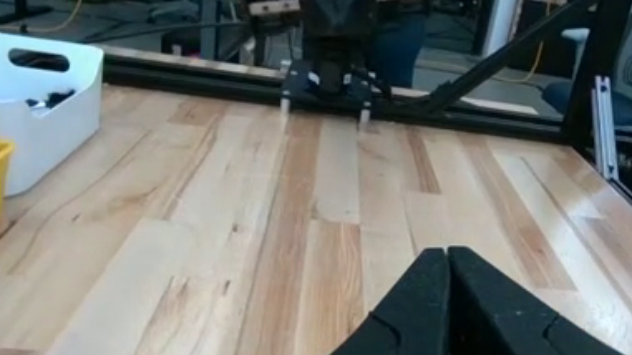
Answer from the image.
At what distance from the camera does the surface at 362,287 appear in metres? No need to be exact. 0.39
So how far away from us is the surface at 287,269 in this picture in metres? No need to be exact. 0.41
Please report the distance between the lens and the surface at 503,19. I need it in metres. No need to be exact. 4.65
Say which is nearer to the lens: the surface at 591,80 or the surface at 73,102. surface at 73,102
